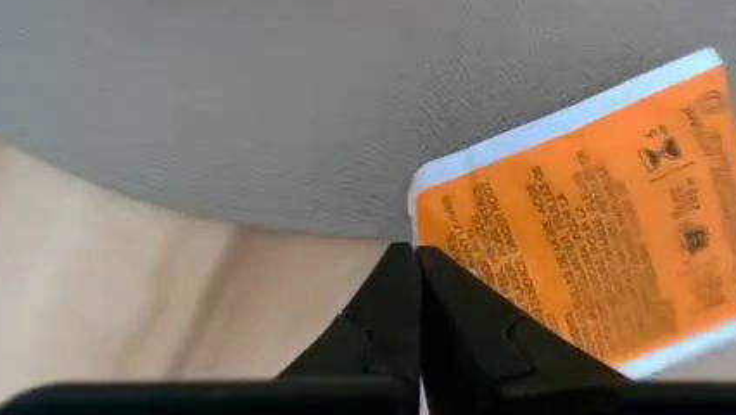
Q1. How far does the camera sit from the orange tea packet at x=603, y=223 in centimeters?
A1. 12.0

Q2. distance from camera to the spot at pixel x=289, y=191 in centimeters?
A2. 13.8

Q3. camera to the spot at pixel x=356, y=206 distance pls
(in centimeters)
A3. 13.7

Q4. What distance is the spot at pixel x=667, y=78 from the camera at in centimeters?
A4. 11.5

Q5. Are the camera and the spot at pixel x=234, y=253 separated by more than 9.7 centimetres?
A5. Yes.

